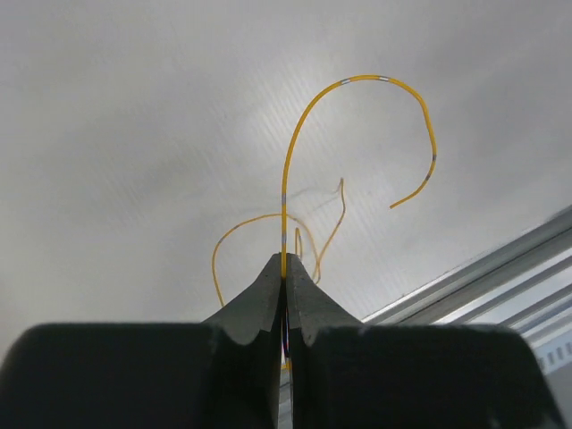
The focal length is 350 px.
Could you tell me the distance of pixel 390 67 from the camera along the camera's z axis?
270 mm

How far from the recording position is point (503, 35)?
0.909 feet

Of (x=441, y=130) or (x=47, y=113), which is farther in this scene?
(x=441, y=130)

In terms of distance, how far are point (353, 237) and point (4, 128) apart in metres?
0.272

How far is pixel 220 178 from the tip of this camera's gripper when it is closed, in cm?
14.1

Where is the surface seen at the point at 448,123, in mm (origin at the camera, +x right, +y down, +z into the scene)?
(133, -80, 288)

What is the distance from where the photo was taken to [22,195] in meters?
0.254

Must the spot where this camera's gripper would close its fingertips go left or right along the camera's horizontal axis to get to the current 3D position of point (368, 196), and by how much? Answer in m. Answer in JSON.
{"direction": "right", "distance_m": 0.069}

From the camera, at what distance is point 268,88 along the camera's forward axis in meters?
0.261

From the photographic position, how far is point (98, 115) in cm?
24.8

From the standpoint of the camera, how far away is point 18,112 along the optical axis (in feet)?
0.789

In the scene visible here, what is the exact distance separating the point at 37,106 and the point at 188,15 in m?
0.122

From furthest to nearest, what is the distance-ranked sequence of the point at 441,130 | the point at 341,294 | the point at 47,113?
the point at 341,294, the point at 441,130, the point at 47,113

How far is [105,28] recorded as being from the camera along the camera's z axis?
236mm

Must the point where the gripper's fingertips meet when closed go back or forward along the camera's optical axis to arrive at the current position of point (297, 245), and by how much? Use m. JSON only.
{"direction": "forward", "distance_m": 0.146}

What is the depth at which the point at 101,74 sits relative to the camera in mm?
242

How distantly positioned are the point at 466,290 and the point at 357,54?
0.239 m

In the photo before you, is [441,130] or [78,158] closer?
[78,158]

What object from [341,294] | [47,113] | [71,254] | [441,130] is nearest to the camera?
[47,113]

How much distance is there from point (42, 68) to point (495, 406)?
0.302 metres

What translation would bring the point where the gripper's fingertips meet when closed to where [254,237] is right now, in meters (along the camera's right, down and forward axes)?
(-0.026, -0.003, 0.139)

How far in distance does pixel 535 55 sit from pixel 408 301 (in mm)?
234

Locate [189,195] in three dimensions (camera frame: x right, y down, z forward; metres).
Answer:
(-0.077, -0.019, 0.272)

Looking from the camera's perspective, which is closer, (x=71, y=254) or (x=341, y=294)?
(x=71, y=254)

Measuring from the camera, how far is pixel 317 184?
0.285 m

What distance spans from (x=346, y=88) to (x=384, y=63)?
36 mm

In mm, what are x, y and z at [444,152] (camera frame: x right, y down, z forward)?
(132, -57, 294)
